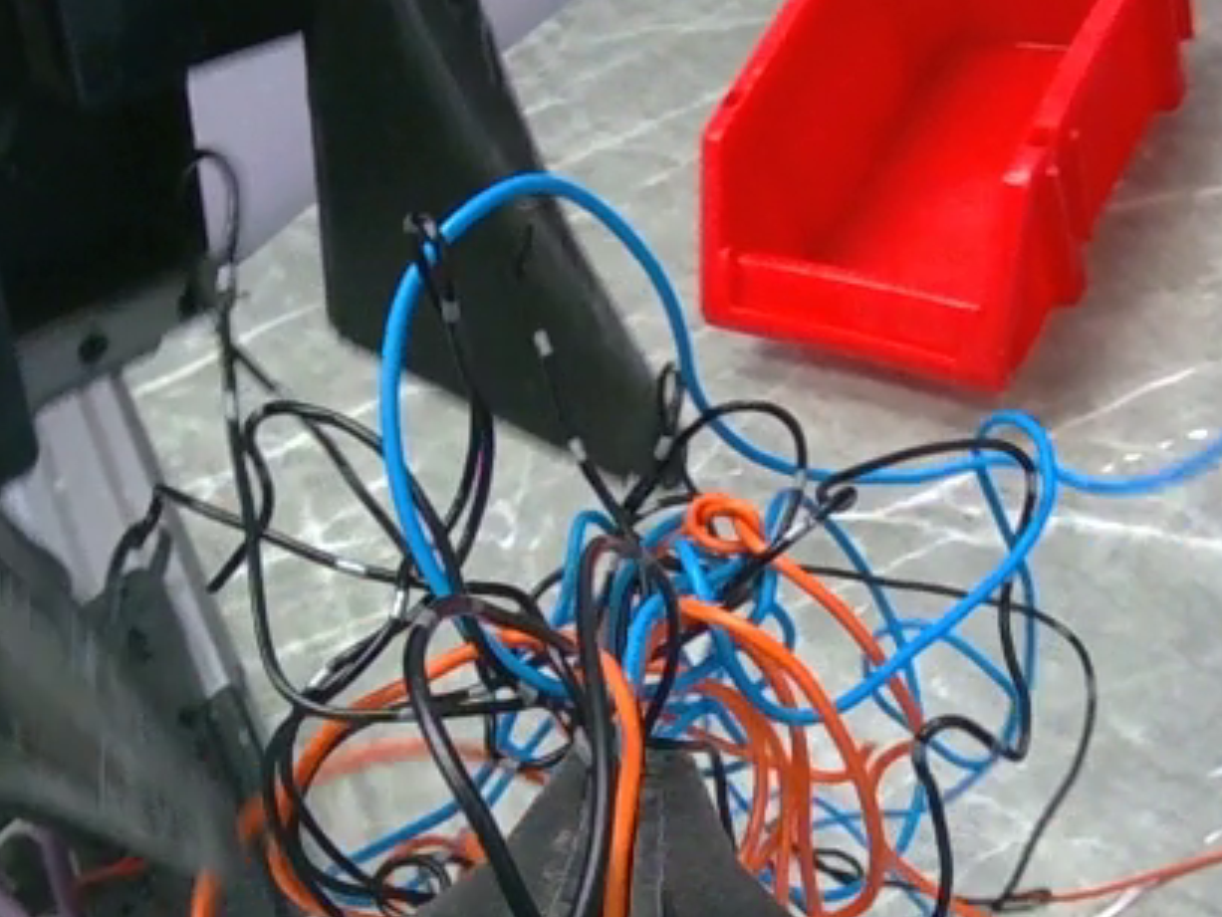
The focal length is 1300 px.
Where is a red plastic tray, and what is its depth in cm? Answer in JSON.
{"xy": [960, 79], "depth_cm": 51.2}
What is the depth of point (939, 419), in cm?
44.8
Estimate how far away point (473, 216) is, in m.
0.20
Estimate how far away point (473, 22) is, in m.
0.20
